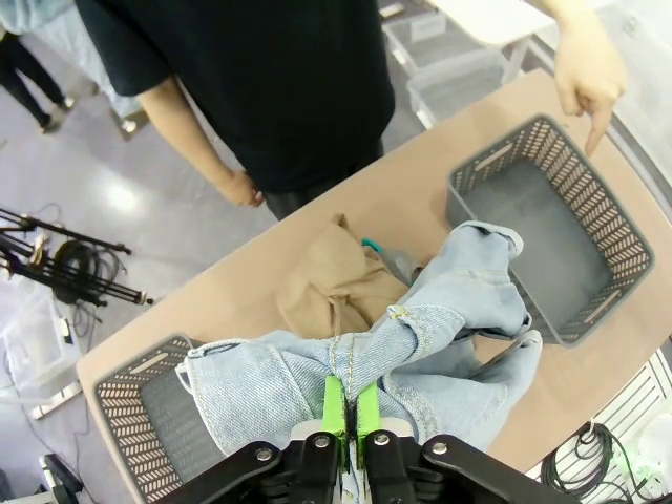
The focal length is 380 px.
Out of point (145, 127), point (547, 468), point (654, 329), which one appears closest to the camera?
point (654, 329)

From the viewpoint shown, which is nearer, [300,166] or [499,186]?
[499,186]

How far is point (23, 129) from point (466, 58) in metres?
3.142

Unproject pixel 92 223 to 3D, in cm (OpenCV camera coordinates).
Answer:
(-133.3, -16.3, 181.5)

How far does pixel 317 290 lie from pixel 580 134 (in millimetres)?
584

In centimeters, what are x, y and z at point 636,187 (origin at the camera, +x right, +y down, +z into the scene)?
(59.1, -12.7, 57.0)

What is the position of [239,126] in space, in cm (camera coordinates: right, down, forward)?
(-15.6, -20.8, 59.6)

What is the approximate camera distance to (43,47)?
2479 mm

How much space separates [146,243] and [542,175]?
1.711 metres

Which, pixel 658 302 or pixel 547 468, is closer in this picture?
pixel 658 302

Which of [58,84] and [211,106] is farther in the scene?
[58,84]

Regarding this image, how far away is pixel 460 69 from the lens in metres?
1.532

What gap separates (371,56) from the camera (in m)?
0.572

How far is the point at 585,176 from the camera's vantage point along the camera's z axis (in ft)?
1.640

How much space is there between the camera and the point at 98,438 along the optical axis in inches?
58.89

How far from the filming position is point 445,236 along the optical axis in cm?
61.4

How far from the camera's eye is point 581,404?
0.506m

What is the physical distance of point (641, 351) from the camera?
50.5cm

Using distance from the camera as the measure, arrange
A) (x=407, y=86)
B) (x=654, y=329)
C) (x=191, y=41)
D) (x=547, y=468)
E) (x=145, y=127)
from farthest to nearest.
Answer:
1. (x=145, y=127)
2. (x=407, y=86)
3. (x=547, y=468)
4. (x=654, y=329)
5. (x=191, y=41)

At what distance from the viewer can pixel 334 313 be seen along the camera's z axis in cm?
54.7

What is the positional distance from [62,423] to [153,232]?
119.4cm

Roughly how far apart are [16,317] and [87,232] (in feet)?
2.299

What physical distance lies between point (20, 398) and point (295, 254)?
7.023ft
